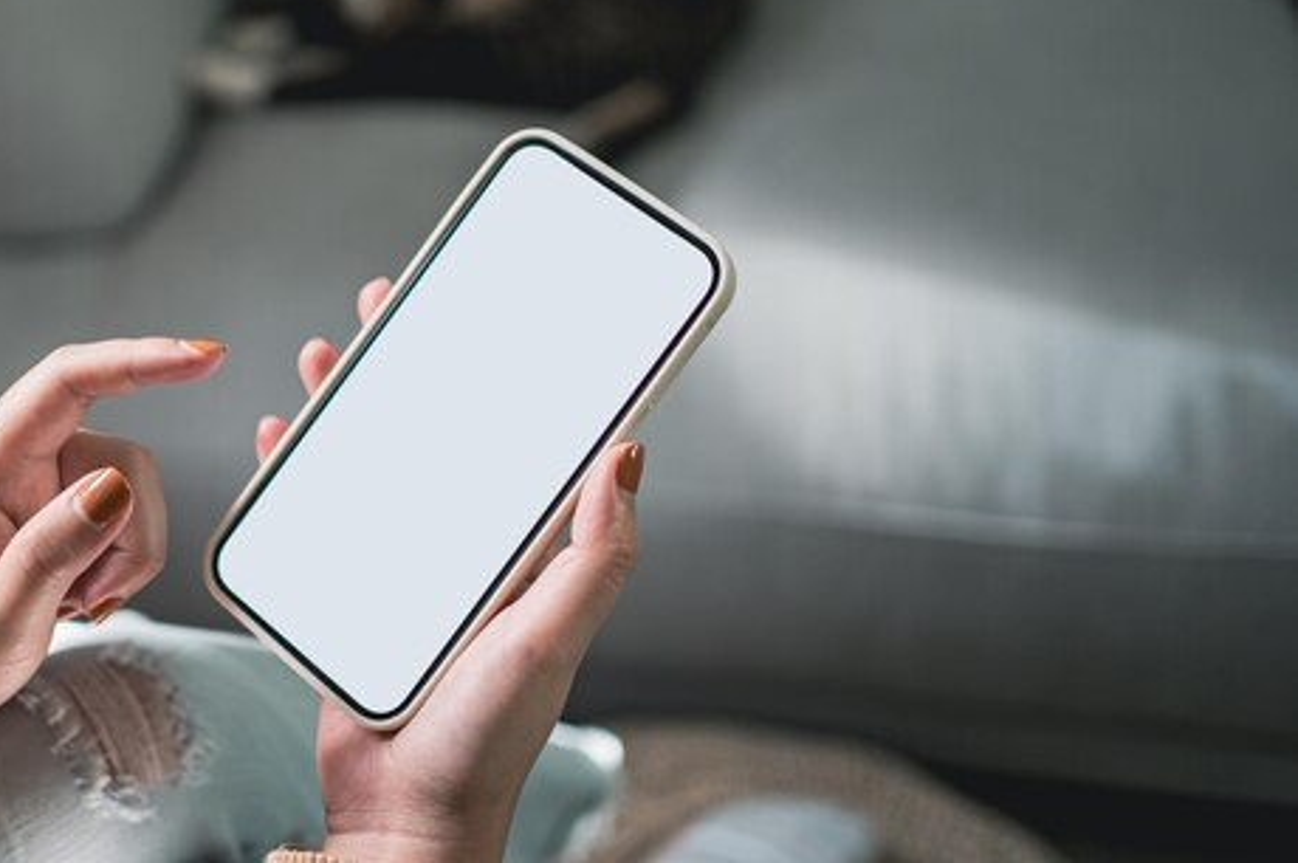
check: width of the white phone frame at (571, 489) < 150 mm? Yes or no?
Yes.
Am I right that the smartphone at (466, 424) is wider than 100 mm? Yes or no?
No.
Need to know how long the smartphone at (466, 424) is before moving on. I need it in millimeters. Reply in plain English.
Looks like 144 mm.
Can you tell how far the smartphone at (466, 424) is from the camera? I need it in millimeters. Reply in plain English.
Its depth is about 619 mm.
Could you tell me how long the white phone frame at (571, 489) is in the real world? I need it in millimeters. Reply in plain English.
141 mm or so.
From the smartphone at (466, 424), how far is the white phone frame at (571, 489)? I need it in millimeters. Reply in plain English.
Roughly 31 mm.
